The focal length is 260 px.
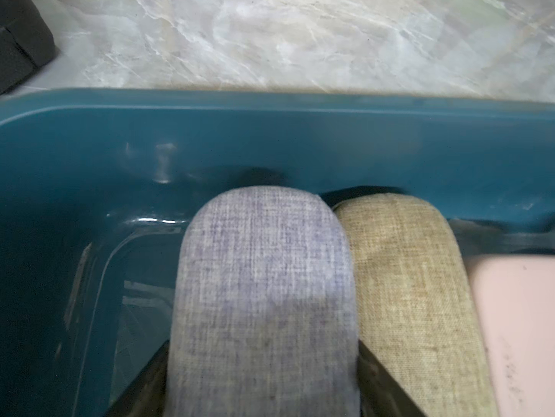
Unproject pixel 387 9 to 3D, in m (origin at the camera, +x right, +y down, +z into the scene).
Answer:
(0.089, -0.152, 0.217)

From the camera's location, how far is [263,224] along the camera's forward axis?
83 mm

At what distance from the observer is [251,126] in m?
0.092

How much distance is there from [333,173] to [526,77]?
8.10 inches

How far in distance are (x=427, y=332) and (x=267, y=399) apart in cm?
6.9

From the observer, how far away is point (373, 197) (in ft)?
0.416

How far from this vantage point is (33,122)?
0.257 ft

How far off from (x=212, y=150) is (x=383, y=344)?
96 millimetres

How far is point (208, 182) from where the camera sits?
4.62 inches

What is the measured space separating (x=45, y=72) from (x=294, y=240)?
201mm

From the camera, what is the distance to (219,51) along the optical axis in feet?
0.604

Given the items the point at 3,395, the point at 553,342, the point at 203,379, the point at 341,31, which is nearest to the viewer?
the point at 203,379

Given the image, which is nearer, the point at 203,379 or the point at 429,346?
the point at 203,379

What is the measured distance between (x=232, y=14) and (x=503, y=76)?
212 mm

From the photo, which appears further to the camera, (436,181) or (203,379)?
(436,181)

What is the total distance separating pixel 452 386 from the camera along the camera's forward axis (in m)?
0.098

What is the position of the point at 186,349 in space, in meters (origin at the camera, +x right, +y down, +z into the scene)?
(-0.026, 0.037, 0.071)

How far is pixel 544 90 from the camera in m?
0.209

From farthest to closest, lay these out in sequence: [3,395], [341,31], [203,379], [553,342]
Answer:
1. [341,31]
2. [553,342]
3. [3,395]
4. [203,379]

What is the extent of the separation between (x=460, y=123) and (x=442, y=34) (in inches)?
6.51

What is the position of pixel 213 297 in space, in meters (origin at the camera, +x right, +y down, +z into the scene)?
(-0.019, 0.025, 0.075)

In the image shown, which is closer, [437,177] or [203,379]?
[203,379]

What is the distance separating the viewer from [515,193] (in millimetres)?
145
